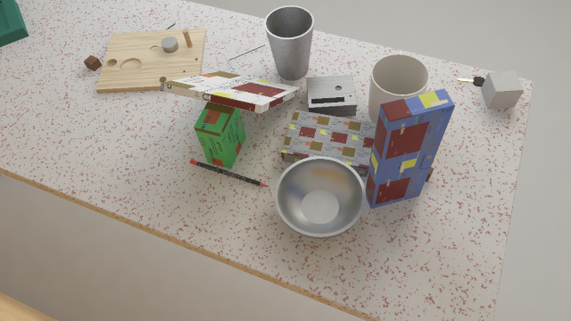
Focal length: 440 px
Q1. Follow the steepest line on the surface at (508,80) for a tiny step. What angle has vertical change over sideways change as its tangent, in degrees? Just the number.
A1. 0

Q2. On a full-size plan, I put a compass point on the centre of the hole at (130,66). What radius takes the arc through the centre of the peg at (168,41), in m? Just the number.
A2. 0.09

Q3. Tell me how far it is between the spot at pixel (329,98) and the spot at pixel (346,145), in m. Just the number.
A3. 0.10

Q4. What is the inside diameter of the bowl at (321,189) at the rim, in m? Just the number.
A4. 0.12

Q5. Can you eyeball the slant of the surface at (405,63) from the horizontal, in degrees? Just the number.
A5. 89

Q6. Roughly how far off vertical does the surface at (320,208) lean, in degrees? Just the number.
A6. 90

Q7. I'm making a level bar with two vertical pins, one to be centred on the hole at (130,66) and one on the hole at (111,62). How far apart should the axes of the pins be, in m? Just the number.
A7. 0.04

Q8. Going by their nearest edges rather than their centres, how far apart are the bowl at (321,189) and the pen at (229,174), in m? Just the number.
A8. 0.03

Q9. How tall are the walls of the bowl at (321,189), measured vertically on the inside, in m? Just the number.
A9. 0.04

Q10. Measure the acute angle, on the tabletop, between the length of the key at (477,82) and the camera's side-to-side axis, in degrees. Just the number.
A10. 12

